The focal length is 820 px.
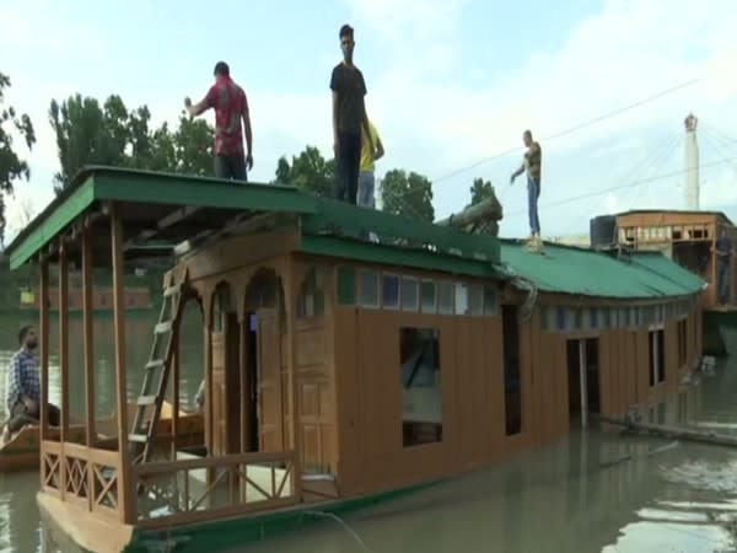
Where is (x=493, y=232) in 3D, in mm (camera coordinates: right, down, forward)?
(1786, -625, 11727)

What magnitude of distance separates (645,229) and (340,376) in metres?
21.3

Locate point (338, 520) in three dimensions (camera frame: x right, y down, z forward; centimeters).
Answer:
(-30, 247, 829)

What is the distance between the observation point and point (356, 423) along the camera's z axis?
8727 millimetres

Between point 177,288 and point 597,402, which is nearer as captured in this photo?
point 177,288

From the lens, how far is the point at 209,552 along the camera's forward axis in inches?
285

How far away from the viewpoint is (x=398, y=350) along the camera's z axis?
9375 mm

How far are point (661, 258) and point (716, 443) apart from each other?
1259 centimetres

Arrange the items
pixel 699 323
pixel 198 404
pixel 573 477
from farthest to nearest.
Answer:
pixel 699 323 → pixel 198 404 → pixel 573 477

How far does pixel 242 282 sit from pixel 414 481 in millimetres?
3027

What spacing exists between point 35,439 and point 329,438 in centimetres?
573

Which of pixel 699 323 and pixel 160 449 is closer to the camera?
pixel 160 449

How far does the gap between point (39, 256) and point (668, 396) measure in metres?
15.0

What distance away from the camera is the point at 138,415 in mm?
9469

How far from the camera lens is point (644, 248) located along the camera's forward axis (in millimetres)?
27188

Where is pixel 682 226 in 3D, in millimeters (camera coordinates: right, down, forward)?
(10471, -1660, 27312)

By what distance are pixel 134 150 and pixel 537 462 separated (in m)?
44.7

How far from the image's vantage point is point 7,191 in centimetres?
4431

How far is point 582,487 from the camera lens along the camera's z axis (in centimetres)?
1058

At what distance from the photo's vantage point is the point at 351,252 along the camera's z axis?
28.6 feet

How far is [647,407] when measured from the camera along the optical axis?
17.2 meters

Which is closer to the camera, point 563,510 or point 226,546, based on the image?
point 226,546

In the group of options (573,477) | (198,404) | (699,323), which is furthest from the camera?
(699,323)
